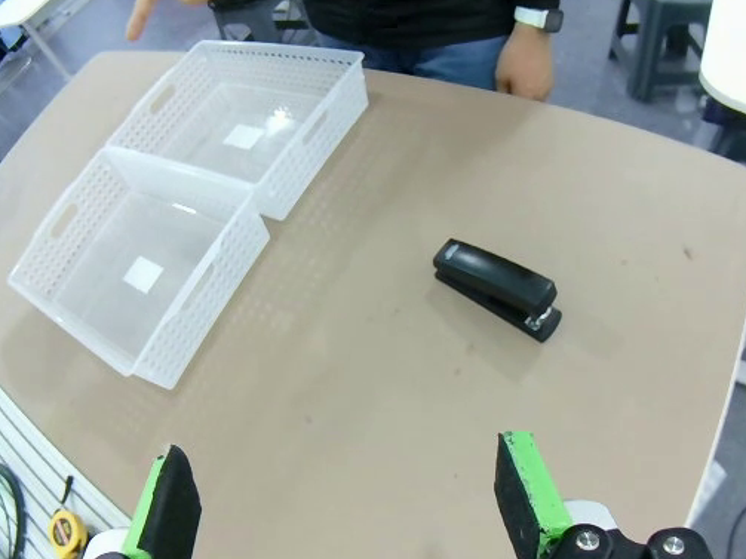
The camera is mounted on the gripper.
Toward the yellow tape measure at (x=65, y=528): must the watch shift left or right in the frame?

left

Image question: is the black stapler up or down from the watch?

down

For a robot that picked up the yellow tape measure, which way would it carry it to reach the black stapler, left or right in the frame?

right

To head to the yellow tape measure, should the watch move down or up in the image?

down

